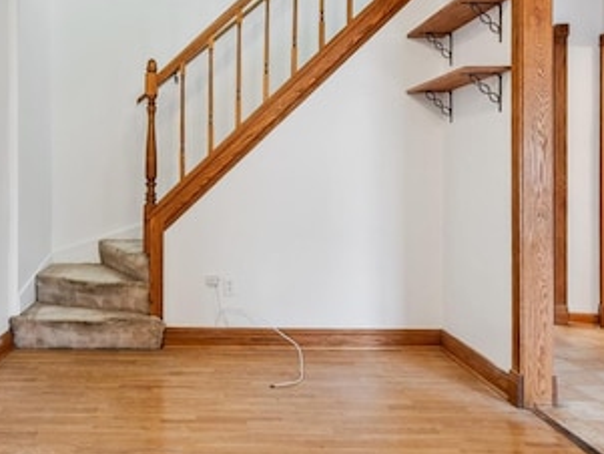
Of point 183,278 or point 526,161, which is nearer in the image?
point 526,161

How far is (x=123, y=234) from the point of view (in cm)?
402

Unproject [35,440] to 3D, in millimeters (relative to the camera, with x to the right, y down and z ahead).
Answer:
(-1106, 886, 2111)

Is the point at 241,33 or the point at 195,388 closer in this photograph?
the point at 195,388

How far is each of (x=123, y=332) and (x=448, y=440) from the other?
6.05 feet

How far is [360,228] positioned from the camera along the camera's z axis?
11.9 feet

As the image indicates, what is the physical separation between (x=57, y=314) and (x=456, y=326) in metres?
2.45

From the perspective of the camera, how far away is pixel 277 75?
4062 millimetres

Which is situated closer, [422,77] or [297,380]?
[297,380]

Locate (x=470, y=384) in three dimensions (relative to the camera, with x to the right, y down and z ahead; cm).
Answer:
(83, 81, 316)

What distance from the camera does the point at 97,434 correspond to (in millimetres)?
2216

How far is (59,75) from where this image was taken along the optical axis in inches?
149

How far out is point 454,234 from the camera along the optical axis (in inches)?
141

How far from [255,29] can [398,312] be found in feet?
7.37

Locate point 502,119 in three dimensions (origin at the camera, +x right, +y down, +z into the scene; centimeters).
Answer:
(97, -56, 297)

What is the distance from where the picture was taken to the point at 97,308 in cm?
335

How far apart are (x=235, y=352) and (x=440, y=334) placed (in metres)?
1.31

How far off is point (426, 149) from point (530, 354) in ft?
4.53

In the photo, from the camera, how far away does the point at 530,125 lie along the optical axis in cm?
278

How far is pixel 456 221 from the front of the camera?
3535 mm

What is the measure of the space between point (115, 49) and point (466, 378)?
3.20 metres
